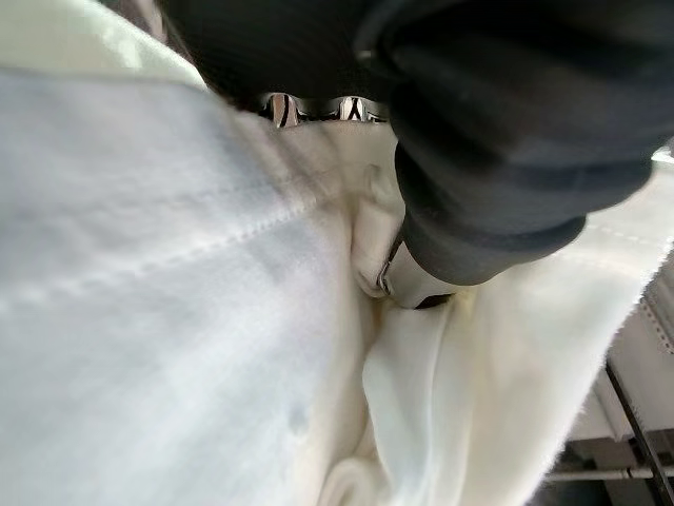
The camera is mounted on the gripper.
Euclidean the spot at pixel (351, 16)–the spot at pixel (574, 261) (cm) = 8
depth of the spot at pixel (108, 78) (cm) = 8
the spot at pixel (536, 239) depth estimate (cm) = 8
the spot at pixel (574, 261) depth value (cm) = 8
the spot at pixel (351, 16) distance from lens (cm) = 9
distance camera to the spot at pixel (79, 287) (cm) = 7
est. distance the spot at pixel (97, 337) to the spot at pixel (79, 287) (cm) = 1
